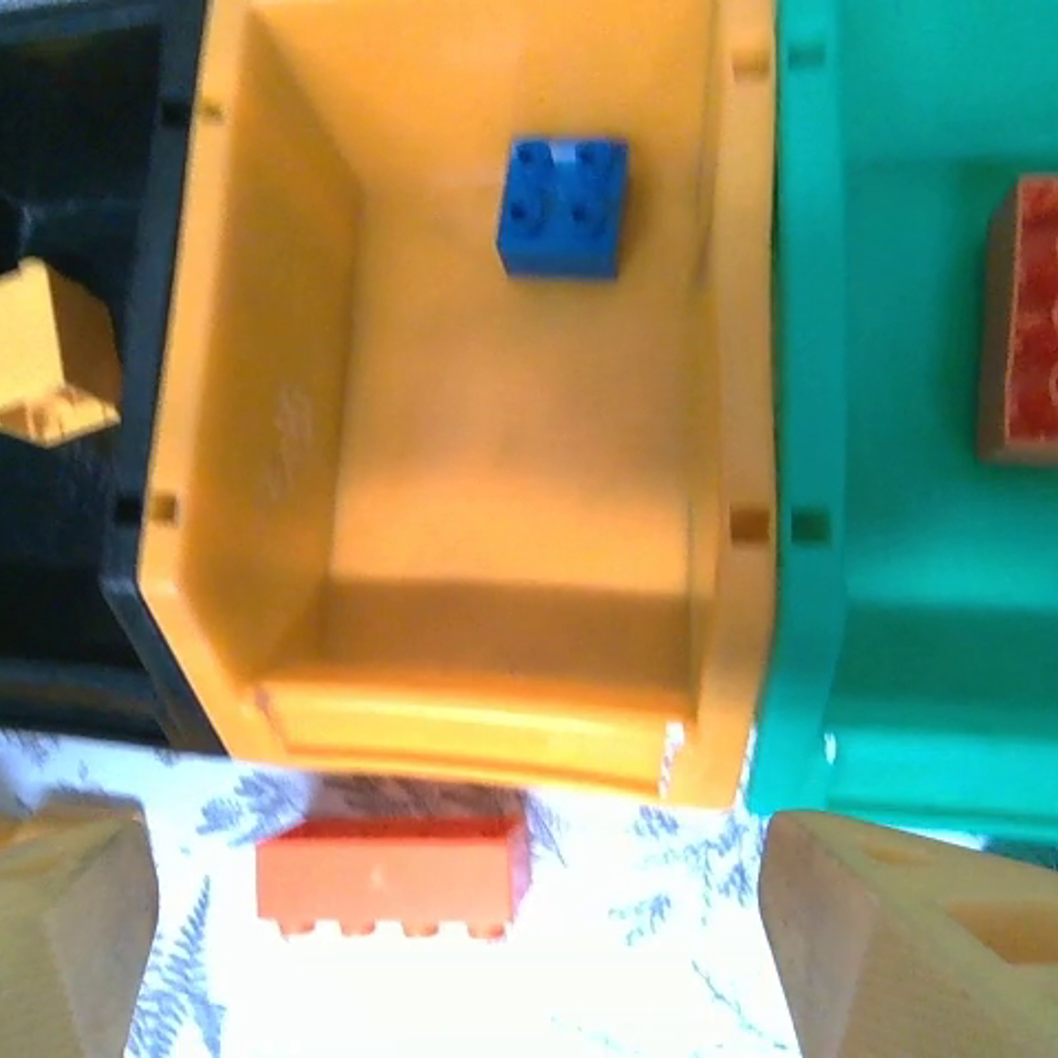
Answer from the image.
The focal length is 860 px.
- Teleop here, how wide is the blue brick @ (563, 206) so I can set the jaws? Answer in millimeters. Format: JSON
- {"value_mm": 31}
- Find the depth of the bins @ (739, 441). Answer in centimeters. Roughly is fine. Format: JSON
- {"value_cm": 15}
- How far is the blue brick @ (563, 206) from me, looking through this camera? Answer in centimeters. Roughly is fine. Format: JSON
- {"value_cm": 22}
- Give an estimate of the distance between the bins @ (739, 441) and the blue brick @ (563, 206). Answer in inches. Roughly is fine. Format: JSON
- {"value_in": 4}
